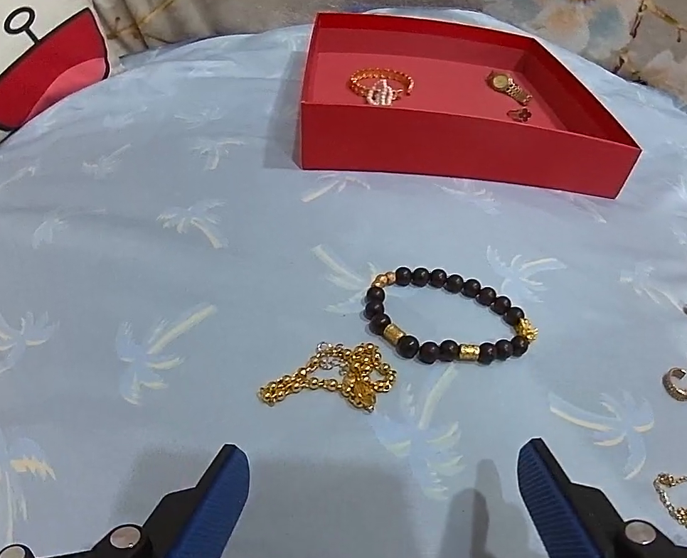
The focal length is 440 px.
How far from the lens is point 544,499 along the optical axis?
0.085 meters

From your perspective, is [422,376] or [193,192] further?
[193,192]

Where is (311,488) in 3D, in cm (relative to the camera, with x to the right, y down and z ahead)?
(-1.1, 6.4, 12.4)

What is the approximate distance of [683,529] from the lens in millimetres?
105

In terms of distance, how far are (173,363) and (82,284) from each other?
7.6 cm

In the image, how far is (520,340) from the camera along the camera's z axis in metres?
0.168

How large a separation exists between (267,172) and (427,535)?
0.228 m

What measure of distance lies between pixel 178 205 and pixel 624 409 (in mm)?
251

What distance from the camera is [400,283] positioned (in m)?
0.196

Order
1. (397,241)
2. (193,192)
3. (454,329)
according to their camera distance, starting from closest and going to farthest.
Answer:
(454,329), (397,241), (193,192)

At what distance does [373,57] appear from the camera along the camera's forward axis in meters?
0.429

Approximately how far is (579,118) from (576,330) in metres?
0.252

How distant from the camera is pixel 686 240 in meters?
0.260

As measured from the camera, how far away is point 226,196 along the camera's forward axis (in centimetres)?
24.9

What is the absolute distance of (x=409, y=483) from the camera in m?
0.126

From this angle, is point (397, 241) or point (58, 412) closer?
point (58, 412)

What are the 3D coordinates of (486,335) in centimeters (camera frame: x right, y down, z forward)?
(6.0, 2.3, 17.7)
